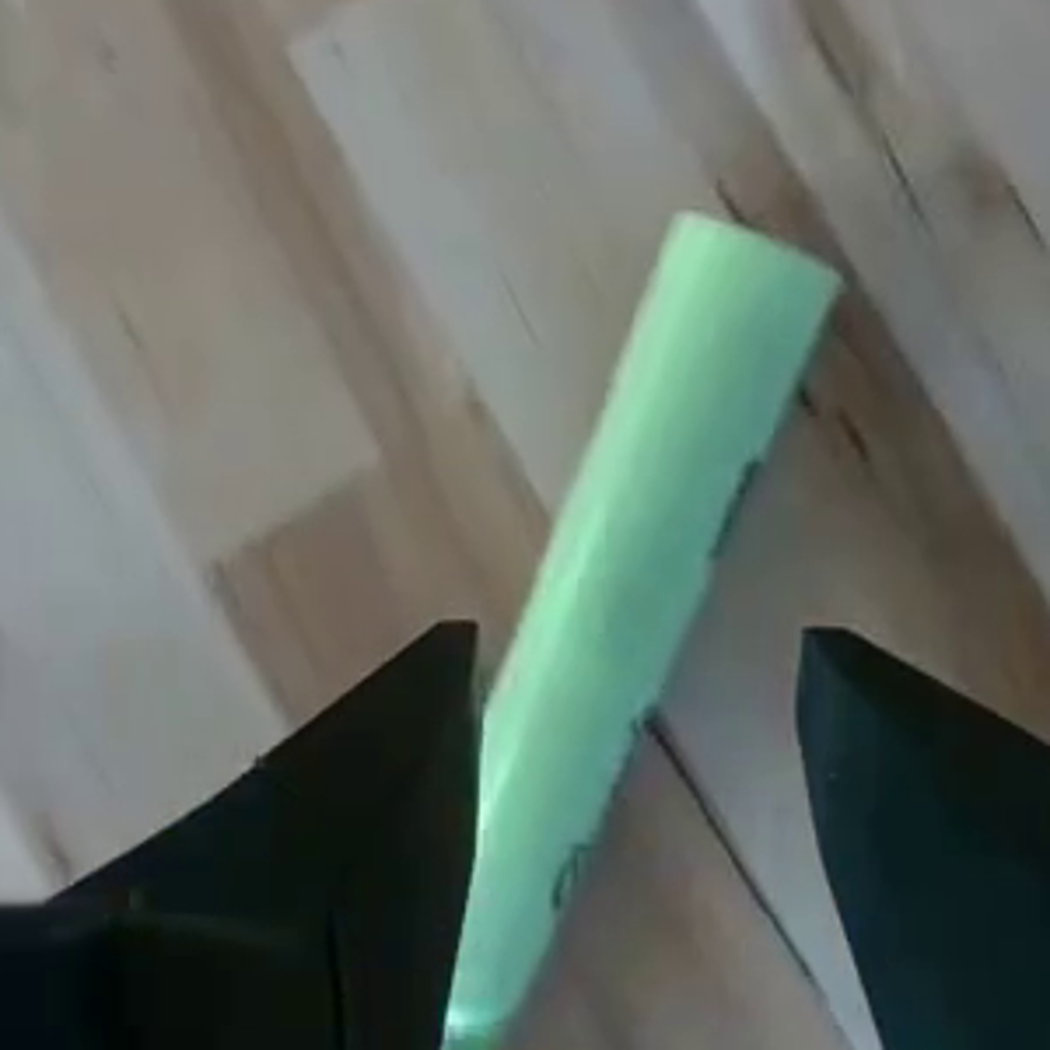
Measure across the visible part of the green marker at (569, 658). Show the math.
Actual span ≈ 1.6 cm
Opposite edges: (516, 635), (654, 695)
Apparent span = √((654 - 516)² + (695 - 635)²) = 150 px
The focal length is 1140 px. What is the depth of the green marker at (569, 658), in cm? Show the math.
Depth = focal length · actual span / apparent span = 1140 · 1.6 / 150 = 12.2 cm
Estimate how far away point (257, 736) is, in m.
0.143
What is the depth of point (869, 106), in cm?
12.3
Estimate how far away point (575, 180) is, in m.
0.130
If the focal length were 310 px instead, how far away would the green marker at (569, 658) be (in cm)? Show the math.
Depth = focal length · actual span / apparent span = 310 · 1.6 / 150 = 3.3 cm
